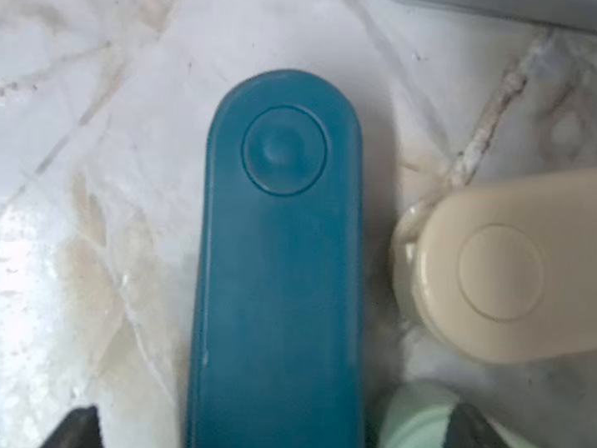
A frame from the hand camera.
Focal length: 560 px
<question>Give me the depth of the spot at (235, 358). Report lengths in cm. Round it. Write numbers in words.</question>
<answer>eleven centimetres</answer>
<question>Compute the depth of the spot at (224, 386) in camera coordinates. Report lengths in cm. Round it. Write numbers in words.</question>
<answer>eleven centimetres</answer>
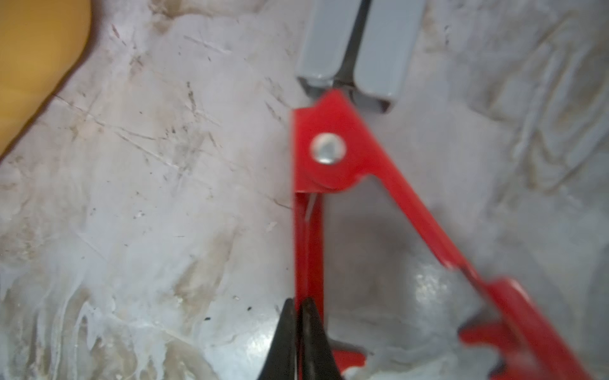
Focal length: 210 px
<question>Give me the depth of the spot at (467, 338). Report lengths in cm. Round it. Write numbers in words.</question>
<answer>nine centimetres</answer>
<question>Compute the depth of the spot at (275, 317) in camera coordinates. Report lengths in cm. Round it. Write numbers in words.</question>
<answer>eleven centimetres</answer>
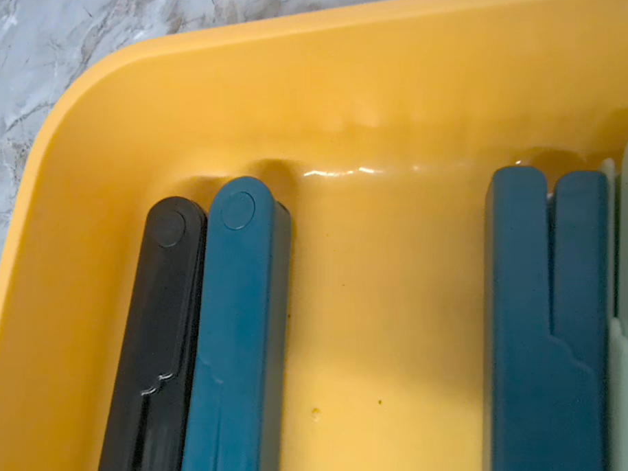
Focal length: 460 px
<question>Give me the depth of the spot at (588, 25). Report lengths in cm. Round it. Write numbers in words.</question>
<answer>fifteen centimetres</answer>
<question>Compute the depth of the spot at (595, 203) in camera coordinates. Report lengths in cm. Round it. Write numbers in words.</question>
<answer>seventeen centimetres</answer>
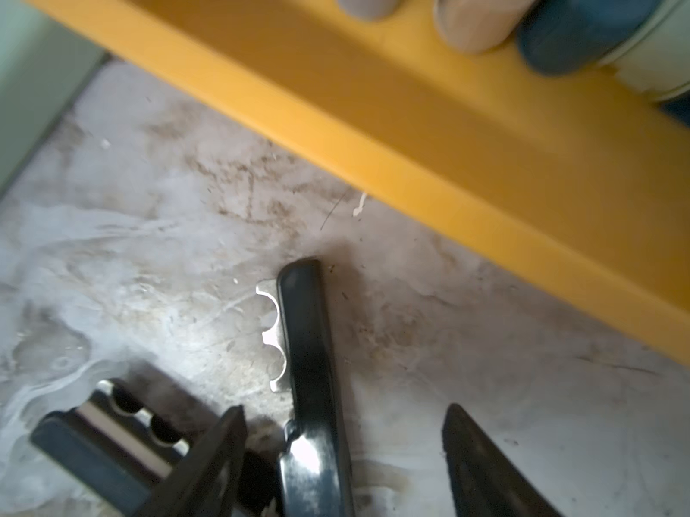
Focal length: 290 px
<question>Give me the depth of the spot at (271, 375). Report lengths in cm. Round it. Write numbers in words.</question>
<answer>thirteen centimetres</answer>
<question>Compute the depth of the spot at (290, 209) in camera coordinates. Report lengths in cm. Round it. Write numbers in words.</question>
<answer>twelve centimetres</answer>
